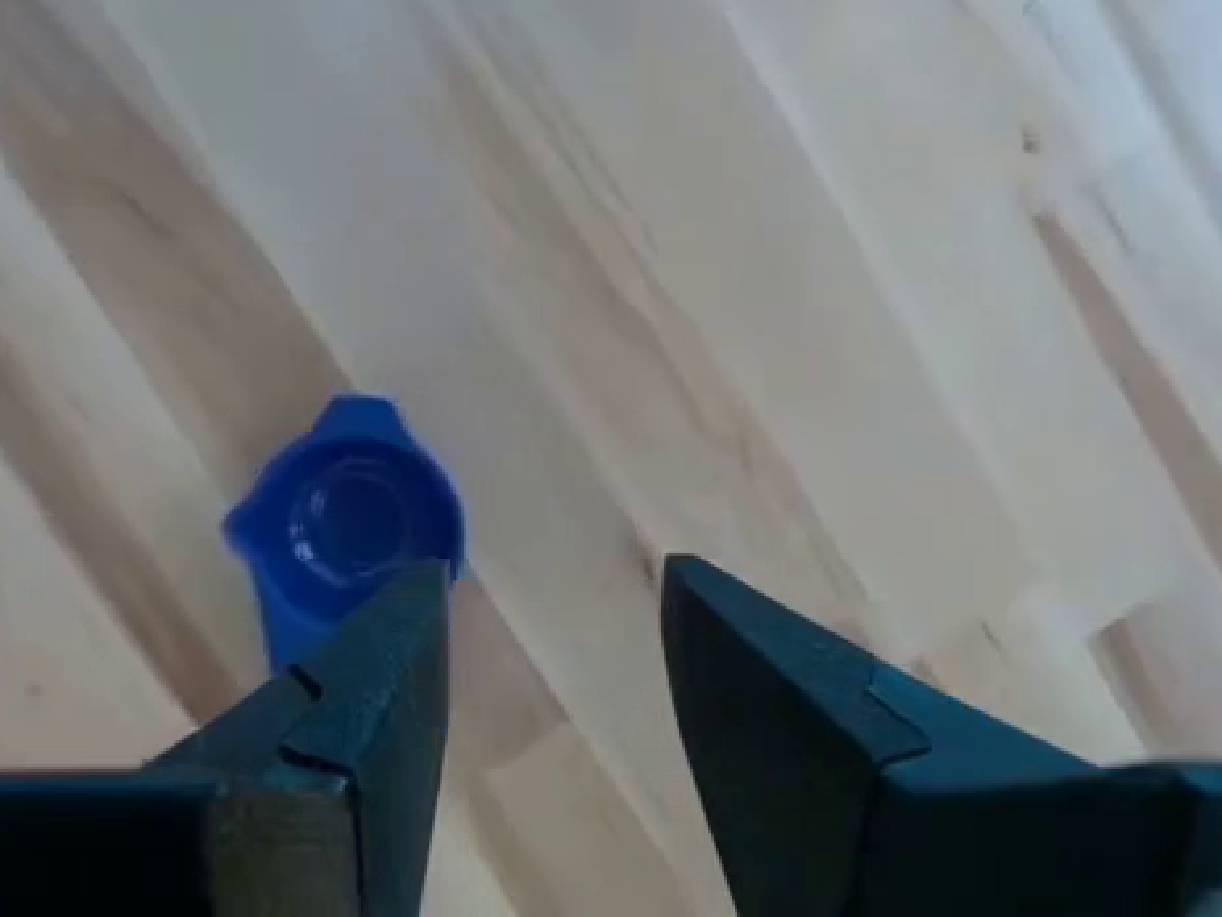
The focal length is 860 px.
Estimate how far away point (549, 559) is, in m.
0.235
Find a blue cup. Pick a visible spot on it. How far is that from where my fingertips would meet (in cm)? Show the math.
Where the fingertips would meet: at (567, 589), depth ≈ 10.9 cm
Blue cup: at (348, 512), depth ≈ 22.4 cm
Ahead = object depth - fingertip depth = 22.4 - 10.9 = 11.5 cm
Right of the fingertips ≈ -4.6 cm
Down from the fingertips ≈ -0.1 cm
Total distance = √(ahead² + right² + down²) = √(11.5² + (-4.6)² + (-0.1)²) = 12.4 cm
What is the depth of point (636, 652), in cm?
23.8
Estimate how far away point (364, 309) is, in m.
0.227
